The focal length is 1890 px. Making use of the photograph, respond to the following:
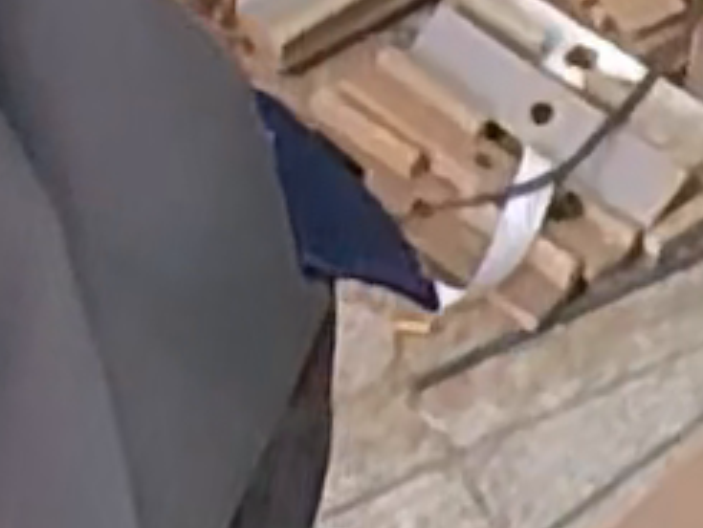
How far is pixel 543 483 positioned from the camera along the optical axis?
1.624 metres

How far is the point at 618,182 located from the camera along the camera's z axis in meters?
1.713

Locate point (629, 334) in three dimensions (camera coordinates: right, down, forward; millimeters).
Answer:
(246, 61, 1679)

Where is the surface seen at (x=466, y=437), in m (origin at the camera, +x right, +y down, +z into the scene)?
(0.099, 0.149, 1.646)

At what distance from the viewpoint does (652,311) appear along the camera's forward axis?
66.50 inches

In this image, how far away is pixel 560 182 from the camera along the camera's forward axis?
1.701m

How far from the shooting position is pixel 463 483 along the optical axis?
5.303 feet

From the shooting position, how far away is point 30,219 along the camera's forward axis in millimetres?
250

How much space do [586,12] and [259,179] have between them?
1527 mm

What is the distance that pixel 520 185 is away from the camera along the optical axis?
1704 millimetres

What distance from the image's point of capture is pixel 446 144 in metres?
1.763

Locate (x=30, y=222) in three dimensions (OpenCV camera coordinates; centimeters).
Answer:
(-4.3, -0.6, 25.0)

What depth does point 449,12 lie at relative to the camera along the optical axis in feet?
6.015
